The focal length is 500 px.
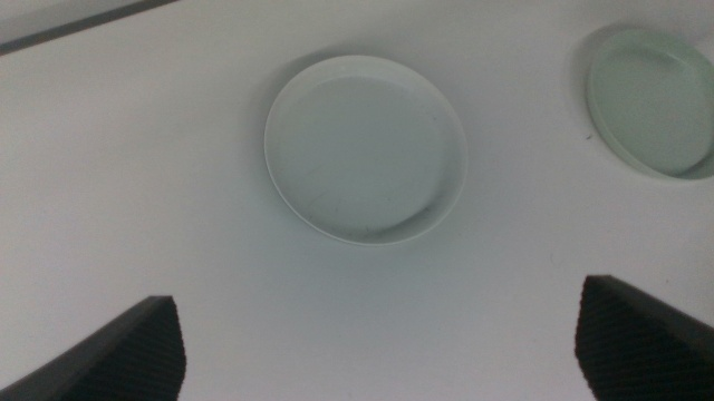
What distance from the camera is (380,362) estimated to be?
0.42 m

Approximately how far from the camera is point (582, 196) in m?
0.51

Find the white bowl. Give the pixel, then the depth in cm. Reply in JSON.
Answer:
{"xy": [365, 147], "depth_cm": 47.9}

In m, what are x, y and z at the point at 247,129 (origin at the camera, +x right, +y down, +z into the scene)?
(-0.105, -0.067, 0.461)

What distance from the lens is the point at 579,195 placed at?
1.671ft

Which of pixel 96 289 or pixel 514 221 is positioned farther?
pixel 514 221

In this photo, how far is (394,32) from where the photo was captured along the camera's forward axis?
530 mm

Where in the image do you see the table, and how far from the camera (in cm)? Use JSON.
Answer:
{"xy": [145, 191], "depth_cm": 42.4}

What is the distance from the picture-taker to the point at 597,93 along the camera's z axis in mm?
558

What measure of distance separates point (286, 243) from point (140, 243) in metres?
0.12

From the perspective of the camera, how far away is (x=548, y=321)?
1.508ft

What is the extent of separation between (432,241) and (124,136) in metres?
0.28

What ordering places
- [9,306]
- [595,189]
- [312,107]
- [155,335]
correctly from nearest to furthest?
[155,335] < [9,306] < [312,107] < [595,189]

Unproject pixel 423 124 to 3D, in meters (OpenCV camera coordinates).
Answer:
(0.060, -0.078, 0.497)

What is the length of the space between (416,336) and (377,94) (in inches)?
9.26

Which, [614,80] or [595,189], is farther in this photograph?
[614,80]

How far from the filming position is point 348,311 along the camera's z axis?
426 millimetres

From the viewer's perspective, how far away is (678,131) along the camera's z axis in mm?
563
